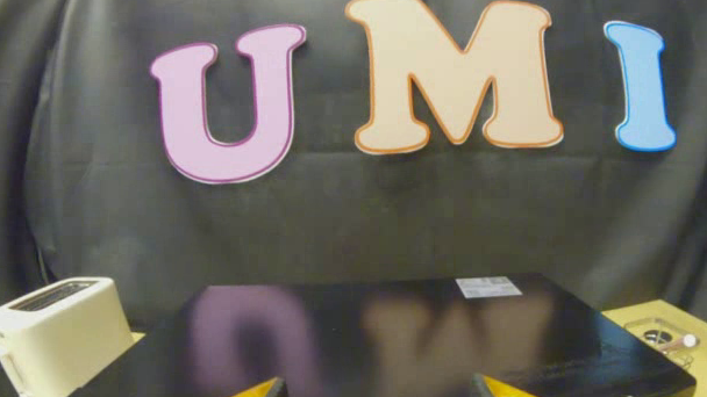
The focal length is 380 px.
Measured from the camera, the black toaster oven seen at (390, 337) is 21.2 centimeters away.
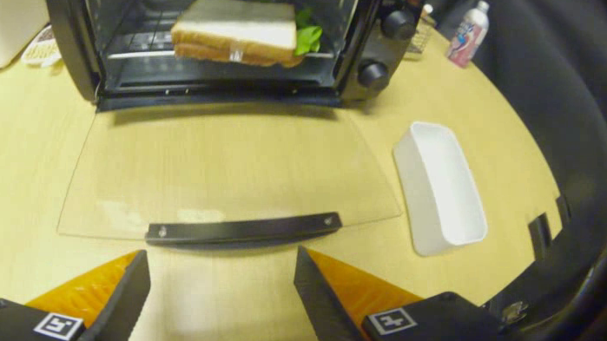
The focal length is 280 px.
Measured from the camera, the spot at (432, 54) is 55.7 centimeters away.
